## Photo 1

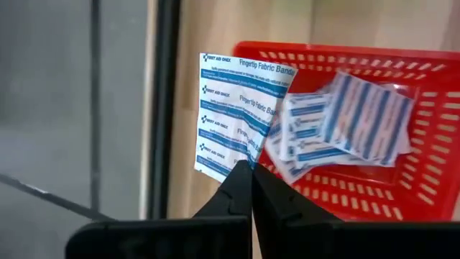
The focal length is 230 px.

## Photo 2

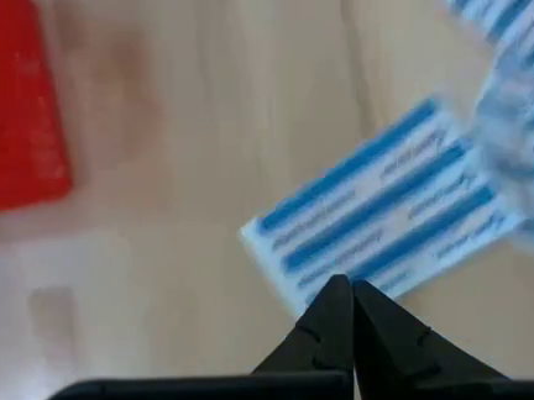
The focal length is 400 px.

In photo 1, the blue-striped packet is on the right.
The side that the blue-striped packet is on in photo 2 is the right.
